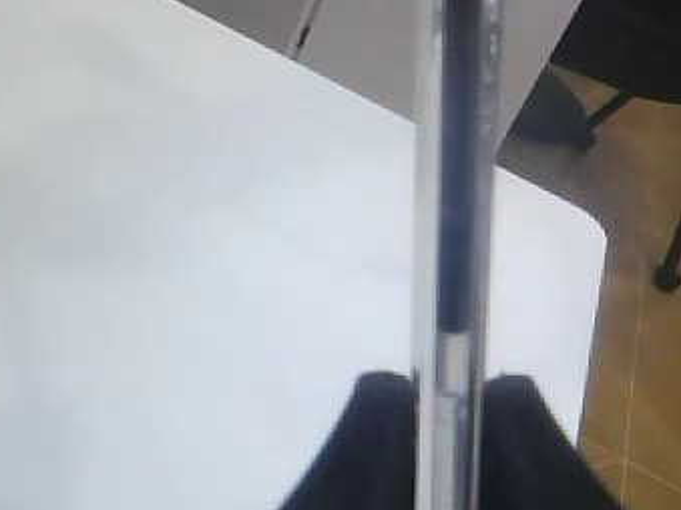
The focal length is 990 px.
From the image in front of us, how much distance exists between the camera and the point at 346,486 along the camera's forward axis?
0.092 metres

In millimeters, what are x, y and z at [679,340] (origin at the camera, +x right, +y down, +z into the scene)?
(750, 190, 2154)

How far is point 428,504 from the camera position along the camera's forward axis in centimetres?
11.7

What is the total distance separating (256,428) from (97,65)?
0.296 metres

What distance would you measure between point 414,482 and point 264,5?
1774 millimetres

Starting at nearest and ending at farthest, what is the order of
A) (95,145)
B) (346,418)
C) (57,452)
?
(346,418) → (57,452) → (95,145)

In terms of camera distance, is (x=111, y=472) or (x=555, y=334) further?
(x=555, y=334)

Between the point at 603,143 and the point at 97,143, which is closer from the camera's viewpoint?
the point at 97,143

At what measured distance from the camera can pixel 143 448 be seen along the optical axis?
1.438ft

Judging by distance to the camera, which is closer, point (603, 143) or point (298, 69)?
point (298, 69)

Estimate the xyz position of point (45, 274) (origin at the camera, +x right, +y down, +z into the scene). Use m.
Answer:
(-0.141, 0.008, 0.494)

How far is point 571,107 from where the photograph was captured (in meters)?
2.717

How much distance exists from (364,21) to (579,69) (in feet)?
1.675

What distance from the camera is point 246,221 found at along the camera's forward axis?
0.581 metres

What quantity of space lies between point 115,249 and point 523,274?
268 mm

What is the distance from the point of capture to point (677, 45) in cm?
189.2

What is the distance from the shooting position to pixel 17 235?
50.7 centimetres

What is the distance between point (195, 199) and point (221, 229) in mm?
28

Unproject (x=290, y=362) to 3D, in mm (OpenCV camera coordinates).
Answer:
(-25, 54, 508)

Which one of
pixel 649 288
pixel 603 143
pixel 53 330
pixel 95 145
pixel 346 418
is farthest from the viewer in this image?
pixel 603 143

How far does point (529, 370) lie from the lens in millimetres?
575

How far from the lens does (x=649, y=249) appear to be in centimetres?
241.9

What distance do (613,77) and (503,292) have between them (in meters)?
1.490
